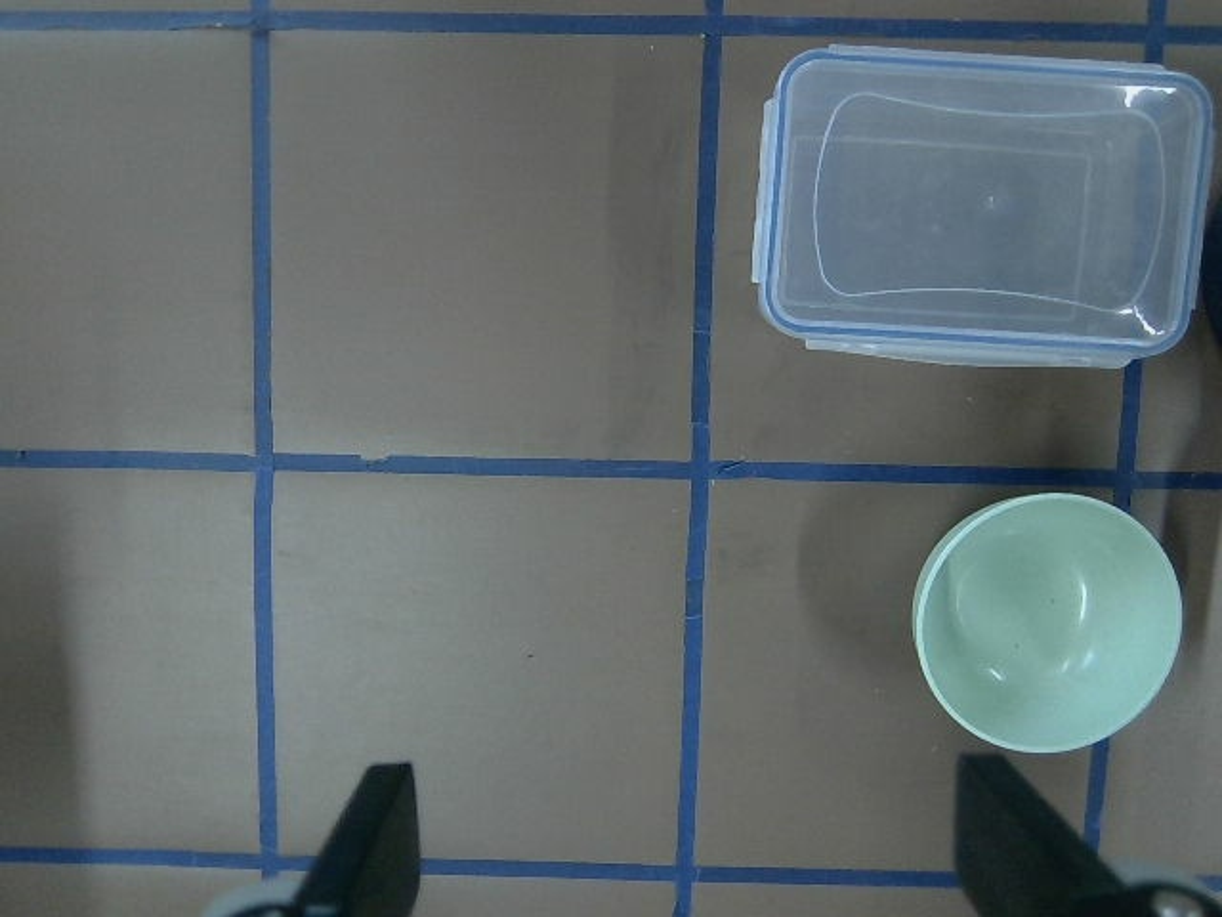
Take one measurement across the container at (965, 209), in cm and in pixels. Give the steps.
Actual span ≈ 13.9 cm
Edge pixels: (972, 364), (991, 57)
Span in pixels = sqrt((991 - 972)^2 + (364 - 57)^2) = 308 px
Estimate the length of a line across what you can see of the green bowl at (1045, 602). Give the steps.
Actual span ≈ 13.5 cm
Edge pixels: (1047, 493), (1047, 751)
Span in pixels = 751 - 493 = 258 px
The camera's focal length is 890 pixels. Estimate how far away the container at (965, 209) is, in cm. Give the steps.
Depth = focal length * actual span / span in pixels = 890 * 13.9 / 308 = 40.2 cm
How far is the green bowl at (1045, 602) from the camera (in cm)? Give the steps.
Depth = focal length * actual span / span in pixels = 890 * 13.5 / 258 = 46.6 cm
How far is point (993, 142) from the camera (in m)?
0.42
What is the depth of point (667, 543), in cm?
50.3
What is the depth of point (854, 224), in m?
0.41
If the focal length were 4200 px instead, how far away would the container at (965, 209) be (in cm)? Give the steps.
Depth = focal length * actual span / span in pixels = 4200 * 13.9 / 308 = 189.5 cm
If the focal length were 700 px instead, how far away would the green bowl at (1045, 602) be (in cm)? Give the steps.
Depth = focal length * actual span / span in pixels = 700 * 13.5 / 258 = 36.6 cm
